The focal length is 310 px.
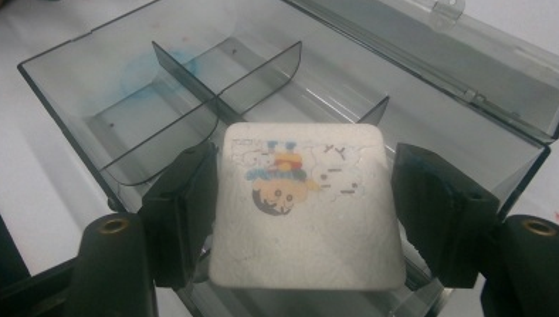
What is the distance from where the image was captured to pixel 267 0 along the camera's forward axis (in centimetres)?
17.0

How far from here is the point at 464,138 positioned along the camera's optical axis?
0.534 feet

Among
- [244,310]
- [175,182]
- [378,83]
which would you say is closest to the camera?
[175,182]

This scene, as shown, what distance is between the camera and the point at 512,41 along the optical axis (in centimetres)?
20.5

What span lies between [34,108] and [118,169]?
95 mm

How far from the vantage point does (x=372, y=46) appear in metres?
0.138

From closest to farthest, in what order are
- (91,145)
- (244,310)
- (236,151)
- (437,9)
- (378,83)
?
(236,151), (244,310), (91,145), (378,83), (437,9)

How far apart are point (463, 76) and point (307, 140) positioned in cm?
14.7

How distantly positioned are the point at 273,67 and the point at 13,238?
0.148 meters

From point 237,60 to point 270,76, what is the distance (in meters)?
0.040

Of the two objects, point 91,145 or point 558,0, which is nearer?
point 91,145

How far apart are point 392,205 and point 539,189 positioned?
11.0 cm

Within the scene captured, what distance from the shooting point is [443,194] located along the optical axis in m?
0.069

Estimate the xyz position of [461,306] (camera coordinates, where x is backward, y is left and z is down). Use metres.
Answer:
(-0.119, -0.071, 0.057)

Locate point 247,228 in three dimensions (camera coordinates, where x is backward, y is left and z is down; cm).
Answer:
(-8.5, 0.9, 1.9)

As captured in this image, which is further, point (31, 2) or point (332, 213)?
point (31, 2)

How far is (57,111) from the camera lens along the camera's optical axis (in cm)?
12.8

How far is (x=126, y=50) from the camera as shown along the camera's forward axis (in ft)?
0.565

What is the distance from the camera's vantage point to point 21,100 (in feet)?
0.607

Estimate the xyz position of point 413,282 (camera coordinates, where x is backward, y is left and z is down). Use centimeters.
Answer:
(-12.2, -5.3, 4.9)

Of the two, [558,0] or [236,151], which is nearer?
[236,151]

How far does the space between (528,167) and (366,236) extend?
6.9 centimetres

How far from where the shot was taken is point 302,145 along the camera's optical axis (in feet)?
0.308
